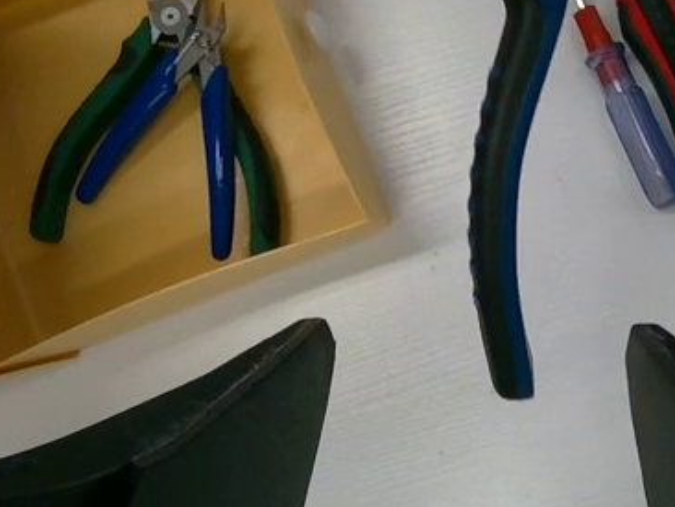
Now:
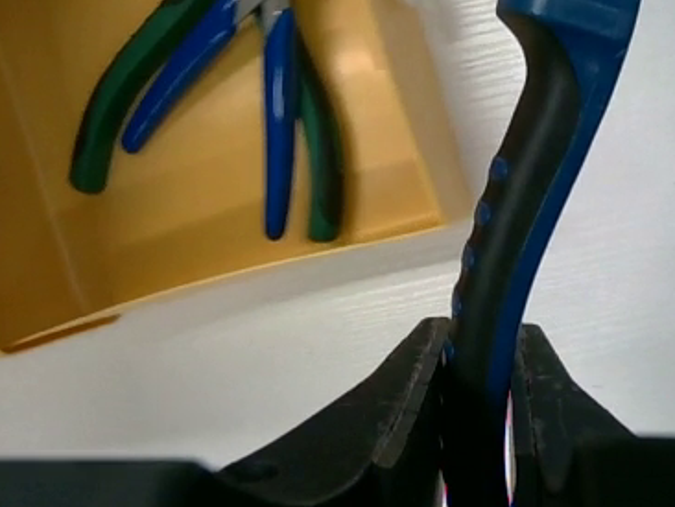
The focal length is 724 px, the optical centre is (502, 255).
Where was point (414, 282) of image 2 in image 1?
[345, 290]
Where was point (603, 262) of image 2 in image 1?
hidden
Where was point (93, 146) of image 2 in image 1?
[51, 199]
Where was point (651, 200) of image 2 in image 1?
[539, 195]
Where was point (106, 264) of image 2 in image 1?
[65, 306]
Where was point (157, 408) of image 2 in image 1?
hidden
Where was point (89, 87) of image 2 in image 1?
[44, 151]
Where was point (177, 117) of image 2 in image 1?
[126, 169]
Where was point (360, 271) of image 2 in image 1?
[298, 285]
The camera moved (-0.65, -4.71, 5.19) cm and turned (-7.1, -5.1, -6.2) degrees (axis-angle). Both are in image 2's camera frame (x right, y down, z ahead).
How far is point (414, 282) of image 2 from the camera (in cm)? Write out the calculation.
Match in image 1: (345, 290)
Lens distortion: small
Corrected for the turn = (345, 290) rotated by (7.1, 5.1, 6.2) degrees = (413, 187)
Disparity in y = 187 - 282 = -95 px
Pixels from centre = 187 - 255 = -68 px
Depth = (focal length * move down - pixels from centre * move ahead) / disparity = (724 * (-4.71) - (-68) * 5.19) / (-95) = (-3410.04 - (-352.92)) / (-95) = -3057.12 / (-95) = 32.2 cm
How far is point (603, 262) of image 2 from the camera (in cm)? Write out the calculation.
Match in image 1: hidden, so can't triangulate
Depth ~ 30.0 cm
